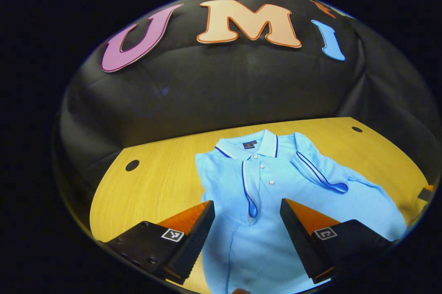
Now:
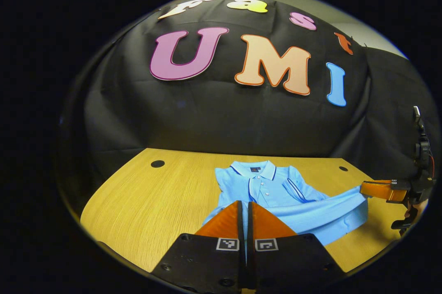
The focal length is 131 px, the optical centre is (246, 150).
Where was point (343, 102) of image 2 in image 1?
[341, 57]
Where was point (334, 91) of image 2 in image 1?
[329, 45]
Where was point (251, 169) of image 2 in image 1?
[245, 145]
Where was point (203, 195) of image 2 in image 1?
[182, 200]
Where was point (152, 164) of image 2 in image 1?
[127, 167]
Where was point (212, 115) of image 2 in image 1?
[179, 88]
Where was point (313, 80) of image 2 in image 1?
[302, 34]
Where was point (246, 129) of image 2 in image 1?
[228, 96]
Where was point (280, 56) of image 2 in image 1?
[253, 11]
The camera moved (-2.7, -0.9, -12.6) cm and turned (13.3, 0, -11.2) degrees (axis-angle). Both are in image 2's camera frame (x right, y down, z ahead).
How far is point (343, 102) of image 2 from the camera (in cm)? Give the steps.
In image 1: (341, 57)
Lens distortion: too large to triangulate
Depth ≈ 53.0 cm
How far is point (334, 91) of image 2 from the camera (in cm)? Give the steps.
In image 1: (329, 45)
Lens distortion: too large to triangulate
Depth ≈ 49.7 cm
